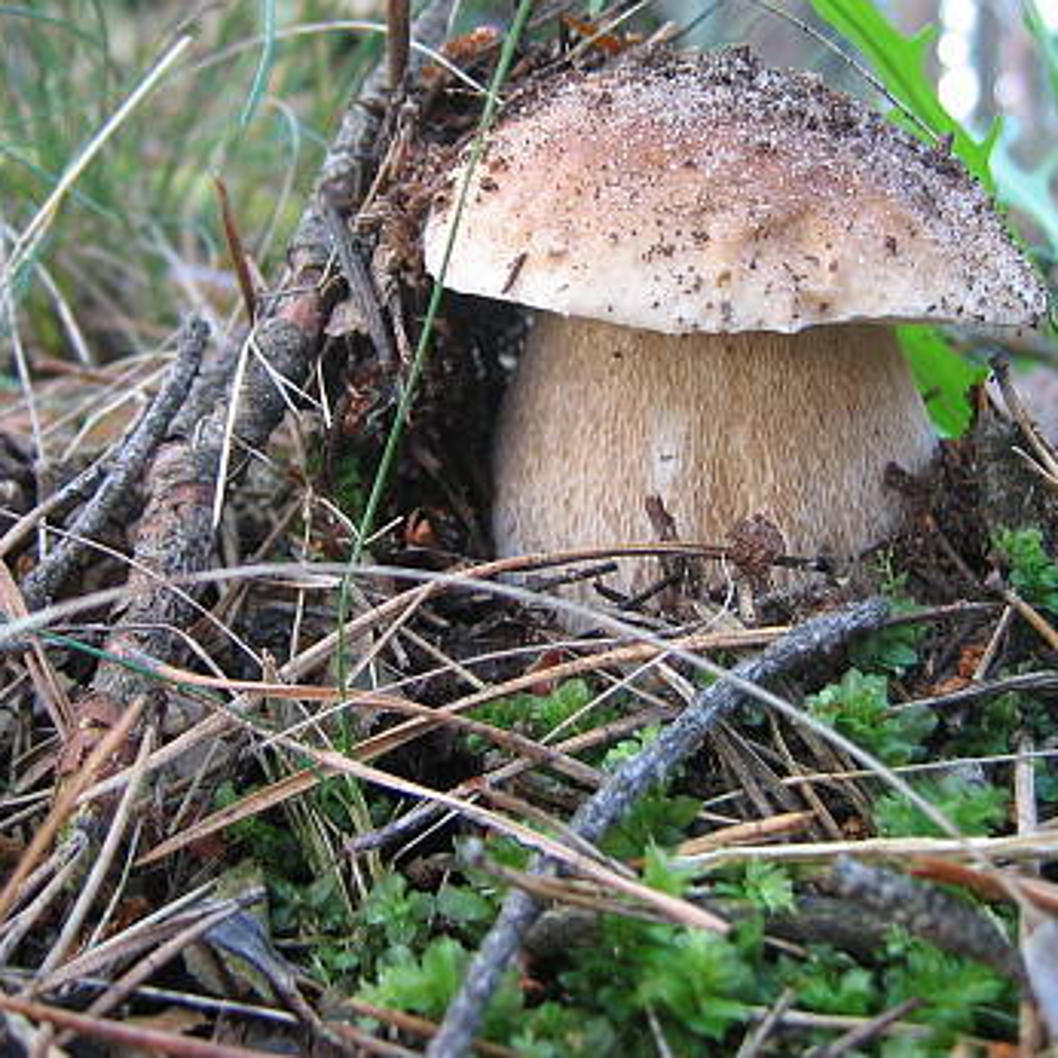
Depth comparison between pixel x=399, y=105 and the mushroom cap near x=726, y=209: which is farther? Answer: pixel x=399, y=105
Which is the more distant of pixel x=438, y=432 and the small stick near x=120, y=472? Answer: pixel x=438, y=432
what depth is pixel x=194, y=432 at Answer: 22.3 centimeters
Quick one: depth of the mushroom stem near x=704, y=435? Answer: 22.9 centimeters
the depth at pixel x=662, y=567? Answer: 22.3 centimeters
